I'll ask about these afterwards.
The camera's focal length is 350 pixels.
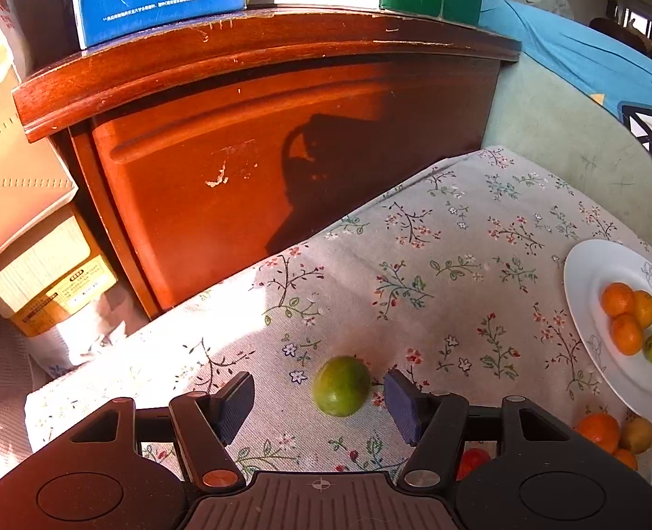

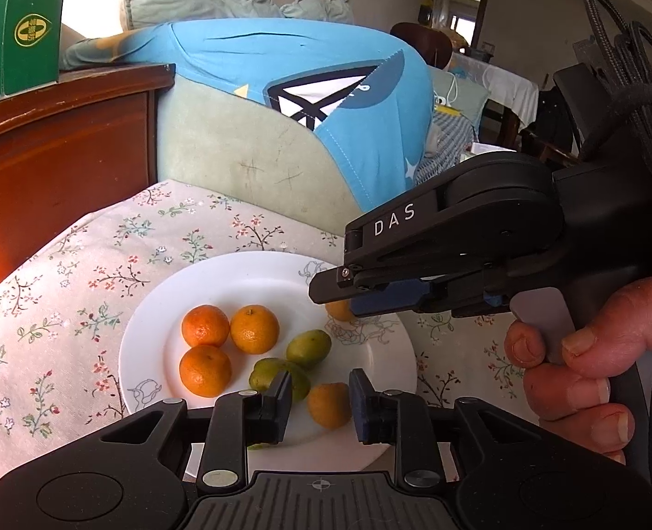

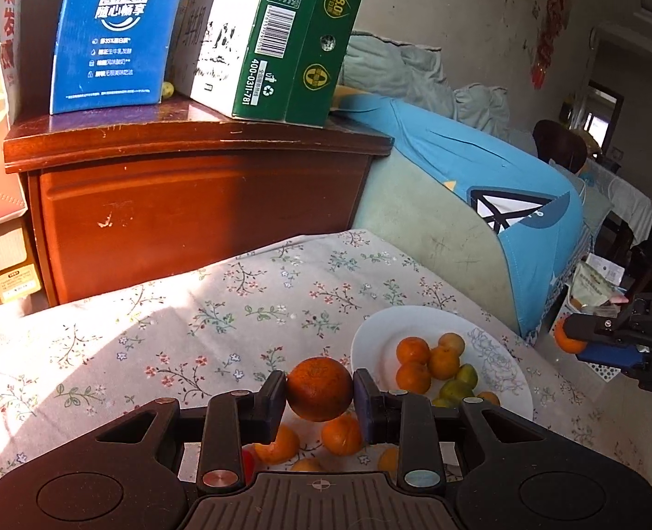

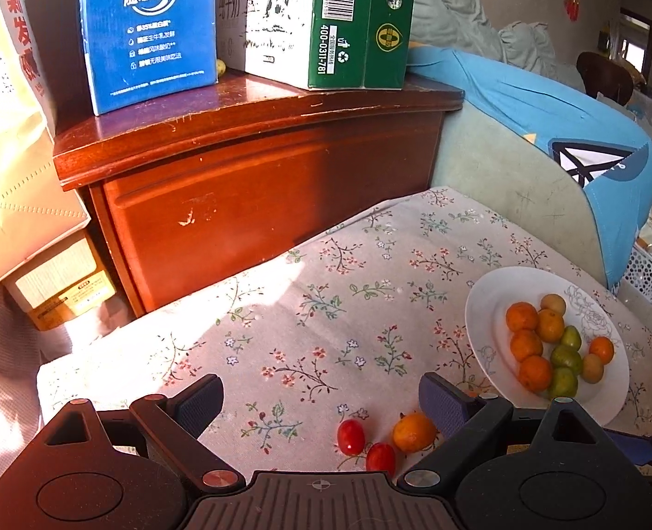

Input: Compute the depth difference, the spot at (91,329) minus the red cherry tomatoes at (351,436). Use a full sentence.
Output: Behind the red cherry tomatoes at (351,436), at a greater camera distance, sits the spot at (91,329), by 0.181 m.
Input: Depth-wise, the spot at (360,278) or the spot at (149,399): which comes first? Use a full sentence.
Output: In this photo, of the spot at (360,278) and the spot at (149,399), the one closer to the camera is the spot at (149,399).
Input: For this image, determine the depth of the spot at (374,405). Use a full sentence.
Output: The spot at (374,405) sits 0.244 m from the camera.
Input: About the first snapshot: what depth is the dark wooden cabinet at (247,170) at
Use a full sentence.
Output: The range from the camera to the dark wooden cabinet at (247,170) is 0.213 m.
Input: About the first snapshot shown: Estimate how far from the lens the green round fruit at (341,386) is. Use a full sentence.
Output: The green round fruit at (341,386) appears at a camera distance of 0.163 m.
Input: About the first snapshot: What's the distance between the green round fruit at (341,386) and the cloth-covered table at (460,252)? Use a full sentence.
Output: distance from the green round fruit at (341,386) to the cloth-covered table at (460,252) is roughly 0.167 m
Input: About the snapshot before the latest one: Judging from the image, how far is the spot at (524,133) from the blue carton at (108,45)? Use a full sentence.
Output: The direct distance between the spot at (524,133) and the blue carton at (108,45) works out to 1.879 m.
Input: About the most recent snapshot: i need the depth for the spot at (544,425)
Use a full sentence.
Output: The spot at (544,425) appears at a camera distance of 0.068 m.
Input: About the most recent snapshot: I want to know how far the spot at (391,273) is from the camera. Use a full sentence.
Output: Looking through the camera, the spot at (391,273) is about 0.361 m away.
